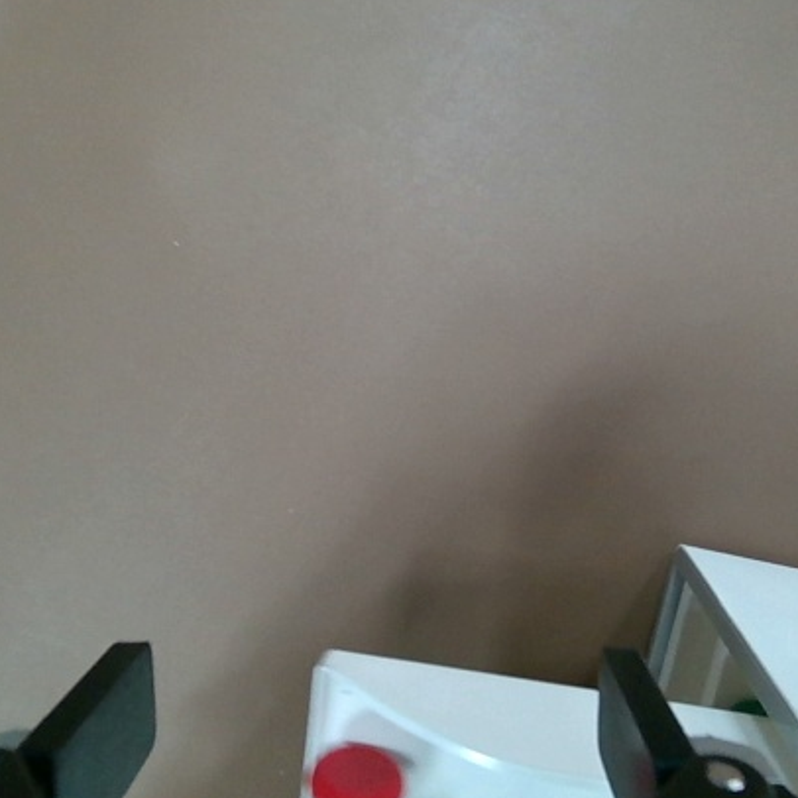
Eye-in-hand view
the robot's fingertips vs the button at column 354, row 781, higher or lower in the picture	higher
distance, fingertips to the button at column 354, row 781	6.5 inches
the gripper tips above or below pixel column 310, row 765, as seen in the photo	above
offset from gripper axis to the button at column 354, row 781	left 0.7 inches; down 4.3 inches
